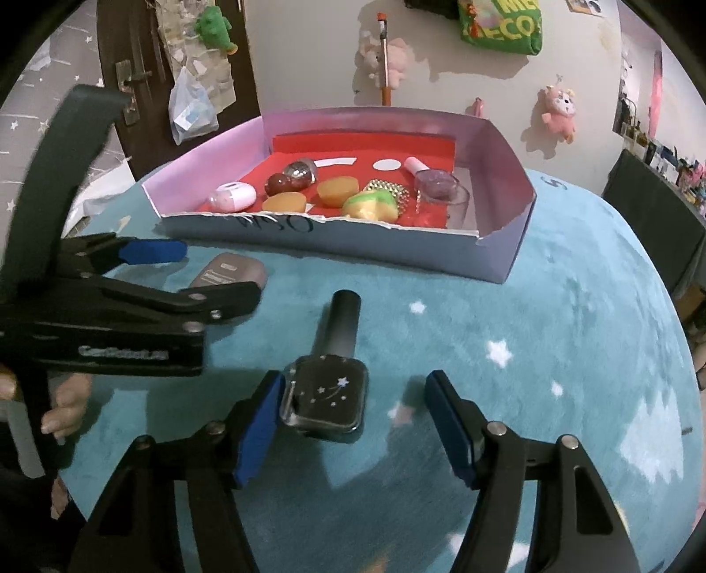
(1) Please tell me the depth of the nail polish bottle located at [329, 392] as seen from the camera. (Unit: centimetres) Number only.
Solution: 10.3
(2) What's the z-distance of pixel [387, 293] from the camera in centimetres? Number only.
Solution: 16.2
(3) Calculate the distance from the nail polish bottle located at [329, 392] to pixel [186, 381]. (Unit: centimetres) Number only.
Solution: 9.3
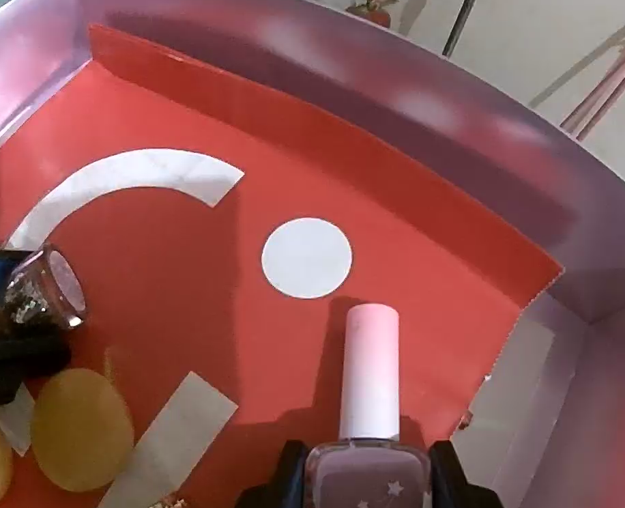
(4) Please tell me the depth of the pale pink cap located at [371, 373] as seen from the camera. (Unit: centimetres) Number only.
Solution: 11.6
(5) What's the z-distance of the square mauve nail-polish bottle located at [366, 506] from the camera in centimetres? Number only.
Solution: 8.9
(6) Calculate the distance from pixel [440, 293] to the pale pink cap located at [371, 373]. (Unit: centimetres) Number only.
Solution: 4.5
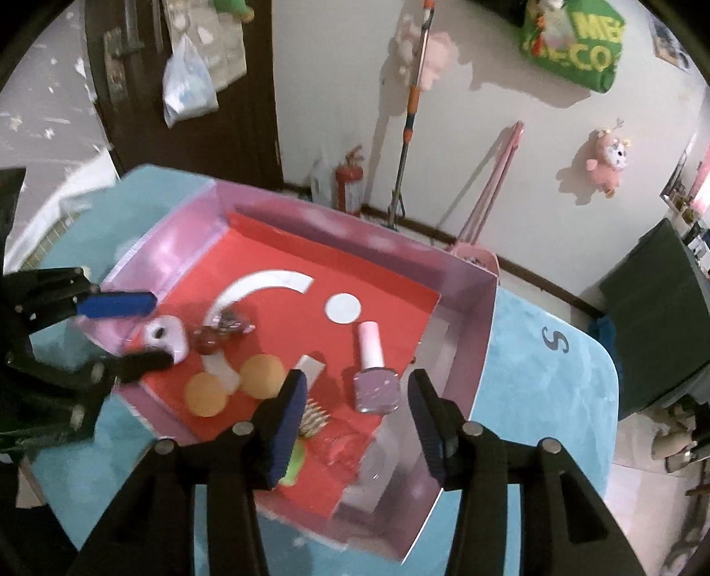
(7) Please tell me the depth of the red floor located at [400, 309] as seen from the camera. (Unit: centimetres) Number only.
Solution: 25.7
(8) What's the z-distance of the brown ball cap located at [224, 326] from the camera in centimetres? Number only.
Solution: 21.8
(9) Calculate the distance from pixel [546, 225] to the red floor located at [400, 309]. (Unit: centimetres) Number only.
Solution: 111.7
